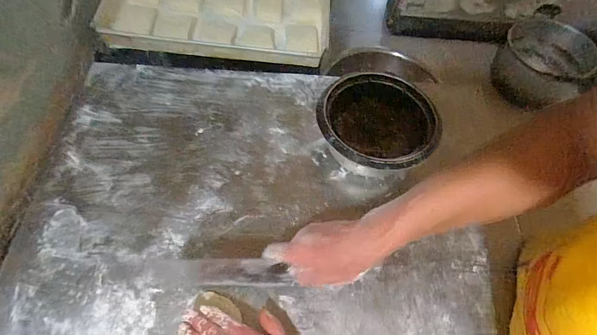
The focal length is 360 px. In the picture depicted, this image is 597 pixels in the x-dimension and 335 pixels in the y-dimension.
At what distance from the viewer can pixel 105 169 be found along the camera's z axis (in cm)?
60.7

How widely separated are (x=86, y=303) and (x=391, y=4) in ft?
5.899

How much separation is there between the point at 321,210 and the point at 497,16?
1.773 meters

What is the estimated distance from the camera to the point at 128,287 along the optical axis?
50.9 cm

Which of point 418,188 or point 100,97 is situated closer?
point 418,188

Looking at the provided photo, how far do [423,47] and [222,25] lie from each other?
64.02 inches

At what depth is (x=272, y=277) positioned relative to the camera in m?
0.458

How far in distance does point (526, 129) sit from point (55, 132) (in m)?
0.700

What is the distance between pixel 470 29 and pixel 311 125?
1662 millimetres

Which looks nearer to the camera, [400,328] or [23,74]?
[400,328]

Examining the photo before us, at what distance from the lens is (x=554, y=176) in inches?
14.05

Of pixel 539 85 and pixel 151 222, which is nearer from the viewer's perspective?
pixel 151 222

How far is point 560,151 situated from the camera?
0.357 m

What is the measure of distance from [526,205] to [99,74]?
74.7cm

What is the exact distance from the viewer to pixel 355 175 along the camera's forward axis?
61.6 centimetres

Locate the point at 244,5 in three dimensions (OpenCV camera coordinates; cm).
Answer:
(-11.2, -33.3, 74.8)

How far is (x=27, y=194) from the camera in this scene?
1.929ft

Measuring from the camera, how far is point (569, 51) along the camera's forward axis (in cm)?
174.9

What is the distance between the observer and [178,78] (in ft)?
2.362

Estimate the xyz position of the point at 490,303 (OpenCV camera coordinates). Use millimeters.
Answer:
(275, 195, 521)

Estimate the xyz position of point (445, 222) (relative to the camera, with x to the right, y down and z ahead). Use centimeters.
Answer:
(15.5, 5.8, 38.2)

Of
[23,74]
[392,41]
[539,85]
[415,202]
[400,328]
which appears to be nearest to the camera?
[415,202]

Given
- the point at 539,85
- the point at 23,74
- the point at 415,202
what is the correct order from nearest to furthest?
the point at 415,202 < the point at 23,74 < the point at 539,85
